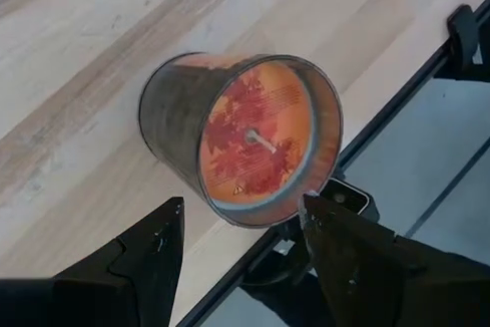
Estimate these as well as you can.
- In the wrist image, what vertical offset does the orange-filled jar at (239, 112) have from the end effector's pointing axis, in m? Roughly is fine.
- 0.02 m up
- Still short of the orange-filled jar at (239, 112) after the jaws advance 0.08 m straight ahead? (yes/no)
- no
